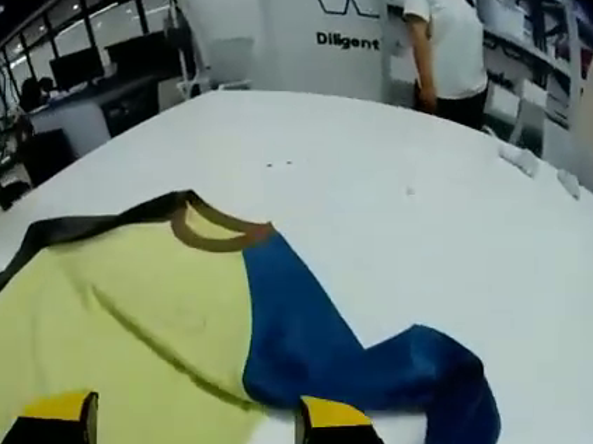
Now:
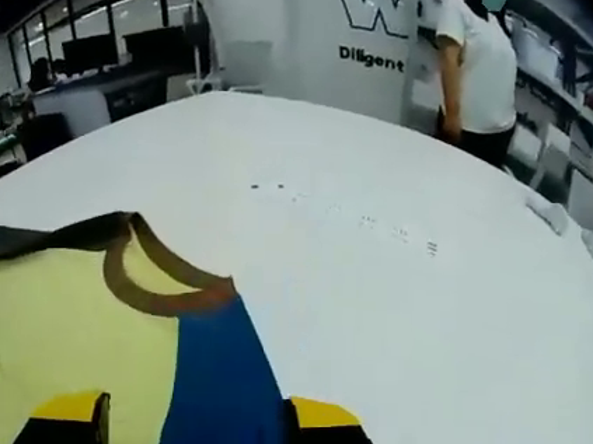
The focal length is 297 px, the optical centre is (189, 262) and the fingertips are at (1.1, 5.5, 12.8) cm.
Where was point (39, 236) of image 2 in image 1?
[107, 218]
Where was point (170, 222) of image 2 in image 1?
[213, 196]
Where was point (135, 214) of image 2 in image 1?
[189, 192]
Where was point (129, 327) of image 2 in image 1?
[205, 265]
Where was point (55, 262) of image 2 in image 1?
[130, 234]
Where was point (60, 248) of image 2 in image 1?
[130, 224]
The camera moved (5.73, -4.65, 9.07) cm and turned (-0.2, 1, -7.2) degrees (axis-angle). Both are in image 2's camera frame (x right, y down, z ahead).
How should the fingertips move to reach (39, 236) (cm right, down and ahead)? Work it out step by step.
Same point in image 1: (107, 218)
Lens distortion: too large to triangulate
Depth by eye ≈ 29.8 cm
Right of the camera ≈ -16.6 cm
Down from the camera ≈ -3.0 cm
Offset = (right, down, depth) - fingertips = (-16.6, -3.0, 29.8) - (1.1, 5.5, 12.8) = (-17.7, -8.5, 17.0) cm
If I closed now, would that point be between the fingertips? no
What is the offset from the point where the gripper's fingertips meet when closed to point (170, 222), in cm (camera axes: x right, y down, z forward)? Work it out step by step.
Same point in image 1: (213, 196)
Lens distortion: small
Without the rotation = (213, 196) rotated by (0.2, -1, 7.2) degrees = (216, 198)
Parallax in x = 216 - 170 = 46 px
Pixels from centre = 216 - 189 = 27 px
Depth = (focal length * move right - pixels from centre * move ahead) / parallax = (297 * 5.73 - 27 * 9.07) / 46 = (1701.81 - 244.89) / 46 = 1456.92 / 46 = 31.7 cm
Right of the camera = (x - centre x) * depth / focal length = (170 - 189) * 31.7 / 297 = -2.0 cm
Down from the camera = (y - centre y) * depth / focal length = (222 - 262) * 31.7 / 297 = -4.3 cm
Offset = (right, down, depth) - fingertips = (-2.0, -4.3, 31.7) - (1.1, 5.5, 12.8) = (-3.1, -9.8, 18.9) cm
If I closed now, would that point be between the fingertips? no
